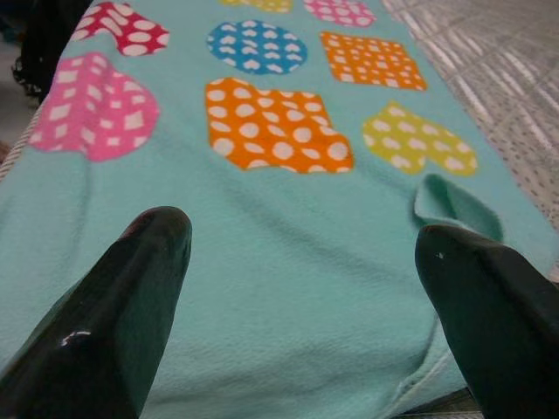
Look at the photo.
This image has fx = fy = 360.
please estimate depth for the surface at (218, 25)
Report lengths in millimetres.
About 466 mm.

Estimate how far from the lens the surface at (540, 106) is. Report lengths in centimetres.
50.4 cm from the camera.

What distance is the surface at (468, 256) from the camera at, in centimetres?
Maybe 7.7 cm.

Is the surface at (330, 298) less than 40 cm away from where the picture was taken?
yep

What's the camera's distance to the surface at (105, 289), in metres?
It's about 0.060 m away.

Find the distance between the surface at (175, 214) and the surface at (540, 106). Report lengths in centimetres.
Straight line: 59.2 cm.

